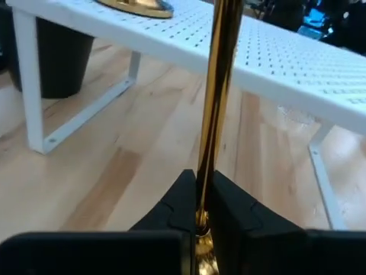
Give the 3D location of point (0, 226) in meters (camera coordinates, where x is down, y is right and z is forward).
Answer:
(0.065, -0.134, 0.176)

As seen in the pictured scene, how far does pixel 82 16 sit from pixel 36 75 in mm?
79

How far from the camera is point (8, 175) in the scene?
0.212 meters

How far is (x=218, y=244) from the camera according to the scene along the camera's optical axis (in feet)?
0.264

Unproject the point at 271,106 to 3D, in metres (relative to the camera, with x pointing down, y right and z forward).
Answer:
(-0.062, 0.178, 0.501)

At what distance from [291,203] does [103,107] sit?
26.7 cm

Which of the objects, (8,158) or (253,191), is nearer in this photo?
(8,158)

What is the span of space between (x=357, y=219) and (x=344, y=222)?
0.026m

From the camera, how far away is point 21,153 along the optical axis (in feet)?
0.771

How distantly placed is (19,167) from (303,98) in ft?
0.784

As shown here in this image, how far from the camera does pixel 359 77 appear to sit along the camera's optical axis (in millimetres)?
228

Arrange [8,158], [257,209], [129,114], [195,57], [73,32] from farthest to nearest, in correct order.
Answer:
1. [129,114]
2. [73,32]
3. [8,158]
4. [195,57]
5. [257,209]

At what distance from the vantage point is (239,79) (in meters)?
0.156

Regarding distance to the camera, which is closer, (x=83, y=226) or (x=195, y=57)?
(x=195, y=57)

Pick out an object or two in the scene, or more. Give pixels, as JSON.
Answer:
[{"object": "stem", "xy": [219, 99]}]

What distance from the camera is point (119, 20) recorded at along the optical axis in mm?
167

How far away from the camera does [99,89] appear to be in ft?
1.228

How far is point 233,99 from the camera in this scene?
18.81 inches
